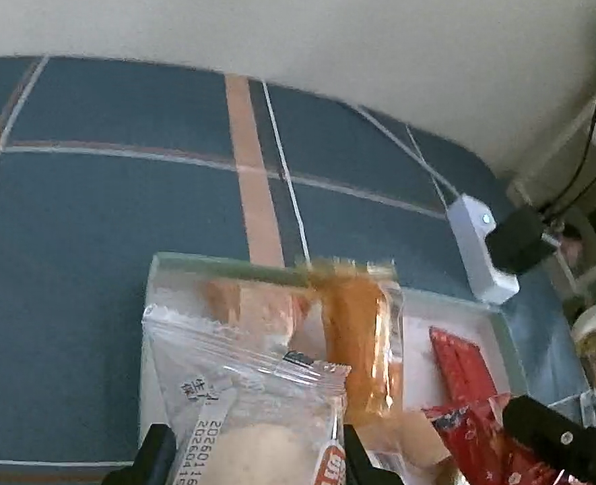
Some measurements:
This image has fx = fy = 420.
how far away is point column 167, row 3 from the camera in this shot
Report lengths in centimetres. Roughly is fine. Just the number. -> 35
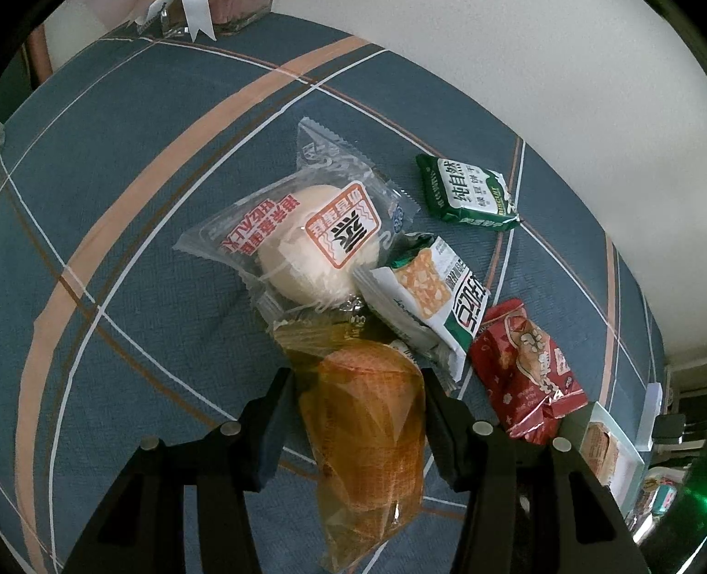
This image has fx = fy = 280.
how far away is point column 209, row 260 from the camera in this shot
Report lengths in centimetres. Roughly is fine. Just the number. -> 13
